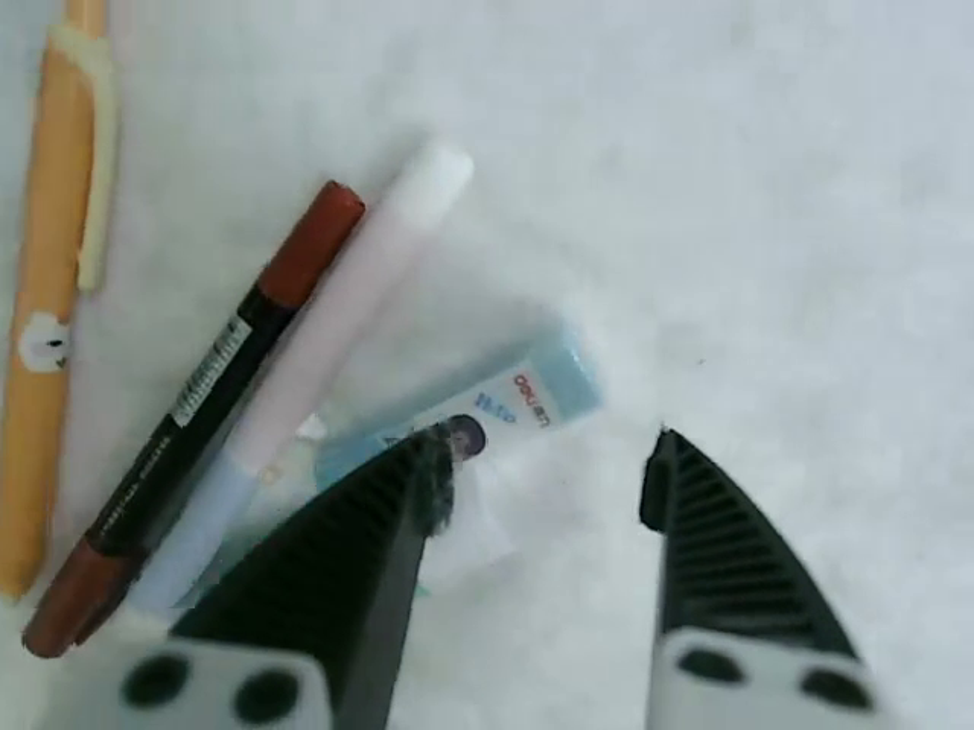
[request] How wide does the brown-red marker measure? Use a full sentence.
[reply] A grasp on the brown-red marker requires a jaw opening of about 16 mm.
[request] Please tell me the depth of the brown-red marker as seen from the camera. Use a full sentence.
[reply] The distance from the camera to the brown-red marker comes out to 162 mm.
[request] Distance, the pale pink pen at (335, 321) to the brown-red marker at (215, 411)? Use a full sentence.
[reply] The segment joining the pale pink pen at (335, 321) and the brown-red marker has a length of 36 mm.
